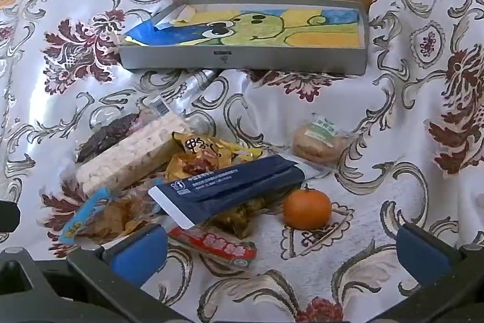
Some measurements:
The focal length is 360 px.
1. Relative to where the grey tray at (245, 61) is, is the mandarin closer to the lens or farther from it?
Closer.
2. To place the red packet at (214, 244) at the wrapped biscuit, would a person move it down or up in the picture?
Up.
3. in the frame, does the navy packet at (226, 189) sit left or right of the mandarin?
Left.
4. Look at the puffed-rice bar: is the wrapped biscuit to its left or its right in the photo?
Right.
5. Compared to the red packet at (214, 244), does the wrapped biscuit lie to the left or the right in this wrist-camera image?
Right.
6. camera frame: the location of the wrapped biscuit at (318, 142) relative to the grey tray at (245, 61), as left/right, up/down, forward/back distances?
8.2cm right; 10.3cm down; 11.2cm back.
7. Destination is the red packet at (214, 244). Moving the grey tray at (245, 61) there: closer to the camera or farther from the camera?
Closer.
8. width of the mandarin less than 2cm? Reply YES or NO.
NO.
